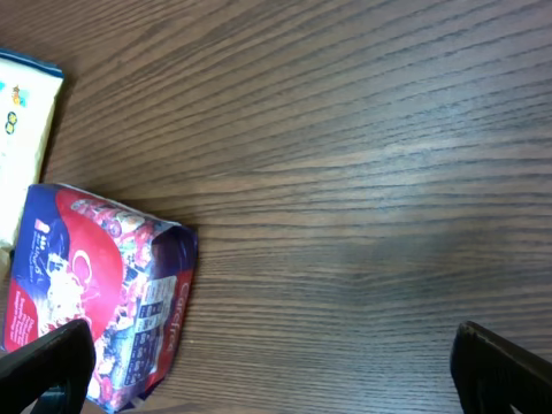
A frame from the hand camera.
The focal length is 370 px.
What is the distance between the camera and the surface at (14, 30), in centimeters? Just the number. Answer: 33.1
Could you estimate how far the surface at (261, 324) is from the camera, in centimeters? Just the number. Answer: 25.2
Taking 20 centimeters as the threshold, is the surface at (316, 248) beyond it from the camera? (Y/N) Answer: Y.
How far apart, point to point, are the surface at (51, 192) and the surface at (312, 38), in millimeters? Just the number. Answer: 201
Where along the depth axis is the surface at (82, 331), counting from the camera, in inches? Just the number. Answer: 3.6
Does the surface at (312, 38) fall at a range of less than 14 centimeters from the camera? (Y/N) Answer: N.
